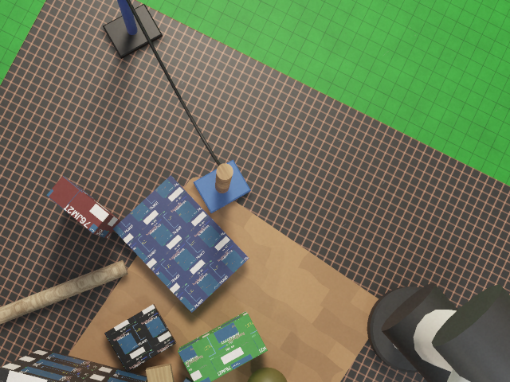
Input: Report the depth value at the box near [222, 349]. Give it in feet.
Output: 4.5 feet.
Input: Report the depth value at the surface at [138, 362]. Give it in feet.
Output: 4.7 feet.
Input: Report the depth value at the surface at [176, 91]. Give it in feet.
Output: 4.3 feet.
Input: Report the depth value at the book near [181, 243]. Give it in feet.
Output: 4.7 feet.
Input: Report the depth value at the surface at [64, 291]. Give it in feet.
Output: 4.7 feet.
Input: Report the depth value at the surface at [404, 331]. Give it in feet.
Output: 4.2 feet.
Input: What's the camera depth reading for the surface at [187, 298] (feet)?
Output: 4.7 feet.
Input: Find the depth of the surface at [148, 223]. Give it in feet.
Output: 4.7 feet.
